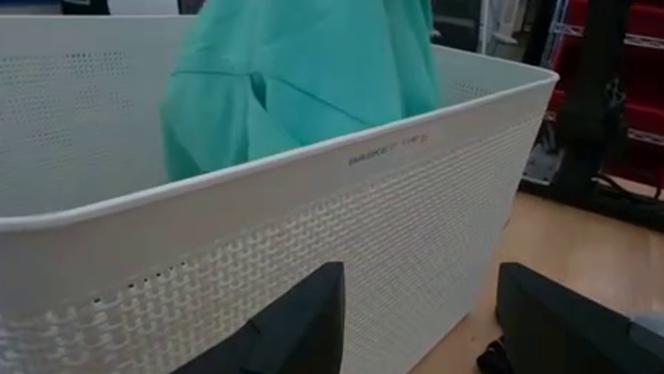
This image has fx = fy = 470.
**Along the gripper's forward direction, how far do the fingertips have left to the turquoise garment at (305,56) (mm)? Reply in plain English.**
Looks like 163 millimetres.

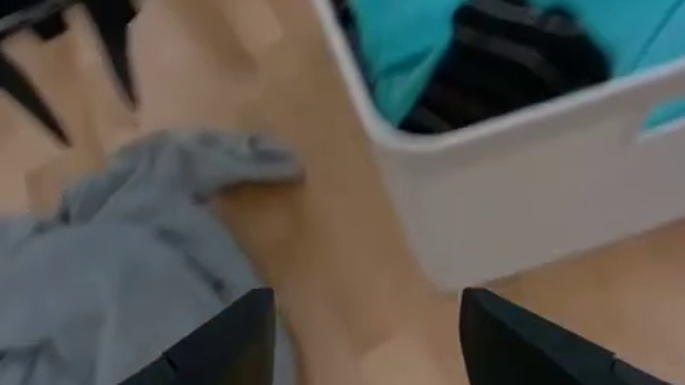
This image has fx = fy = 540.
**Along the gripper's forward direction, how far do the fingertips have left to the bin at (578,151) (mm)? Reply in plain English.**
Looks like 130 millimetres.

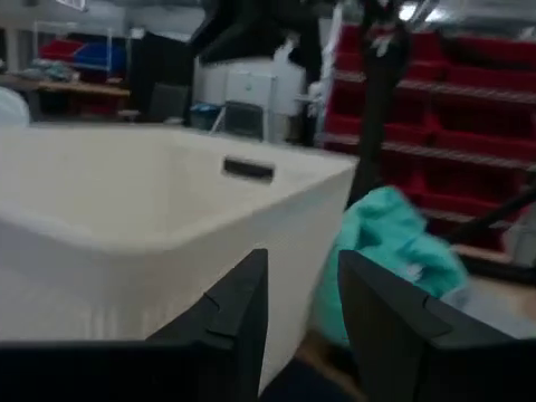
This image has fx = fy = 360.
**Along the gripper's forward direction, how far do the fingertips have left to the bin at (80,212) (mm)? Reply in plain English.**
Looks like 309 millimetres.

